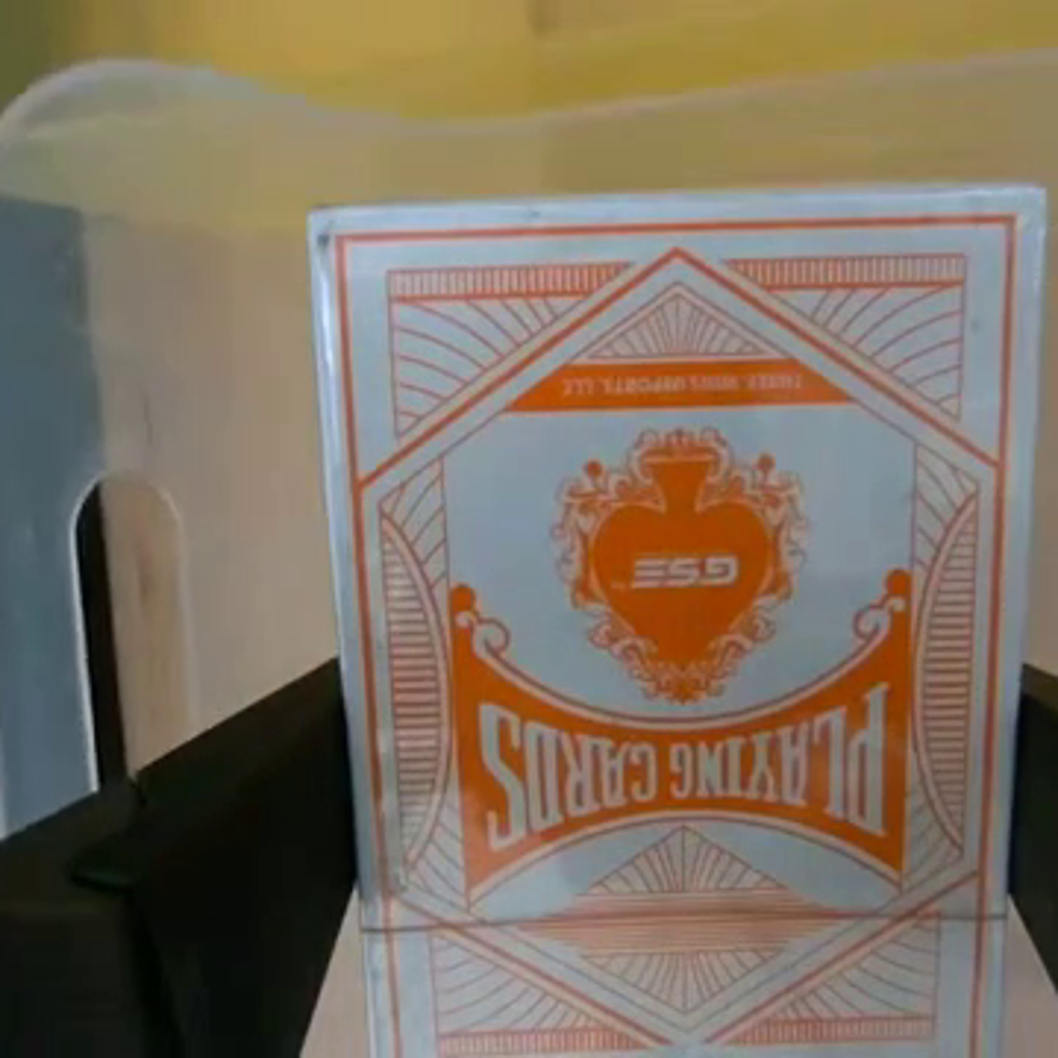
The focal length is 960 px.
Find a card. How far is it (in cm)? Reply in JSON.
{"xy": [683, 395], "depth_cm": 8.8}
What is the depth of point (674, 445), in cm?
8.9
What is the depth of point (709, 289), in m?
0.087
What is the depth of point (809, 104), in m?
0.151
